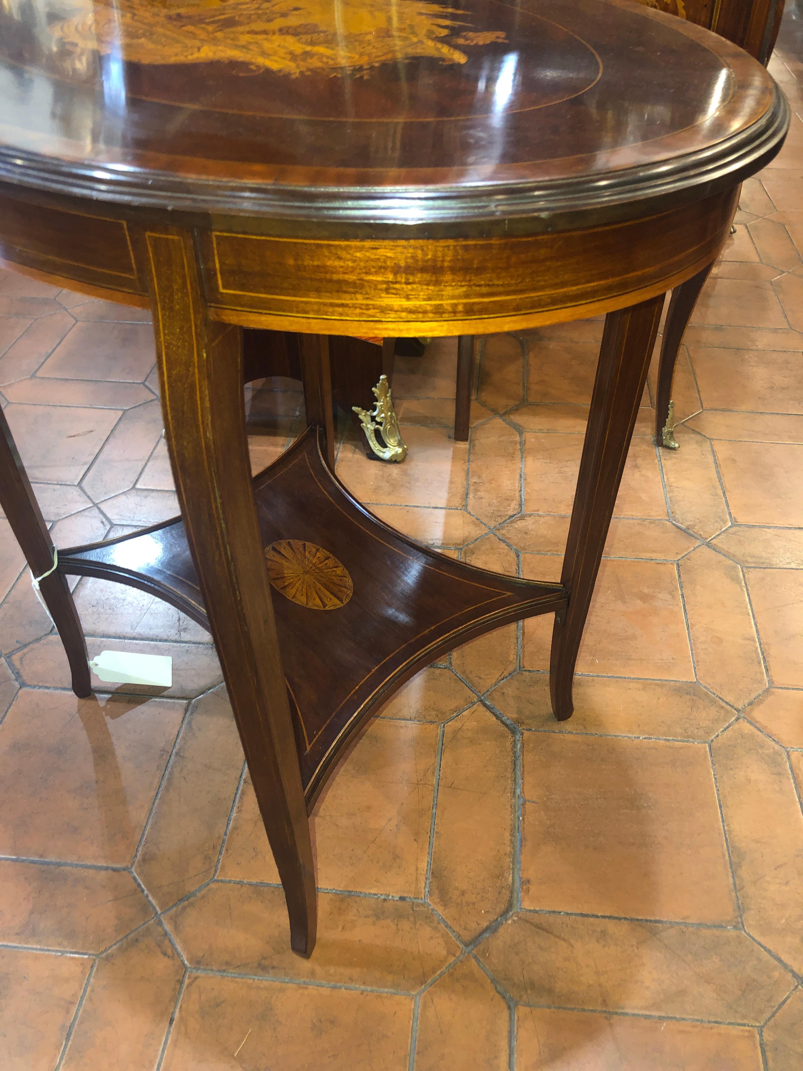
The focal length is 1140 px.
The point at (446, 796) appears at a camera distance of 45.5 inches.
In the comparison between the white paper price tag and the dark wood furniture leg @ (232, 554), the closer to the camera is the dark wood furniture leg.
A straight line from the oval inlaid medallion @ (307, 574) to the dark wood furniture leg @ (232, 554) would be 15.3 inches long.
